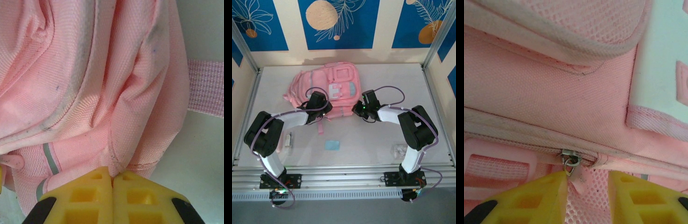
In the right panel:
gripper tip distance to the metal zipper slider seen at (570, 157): 16 mm
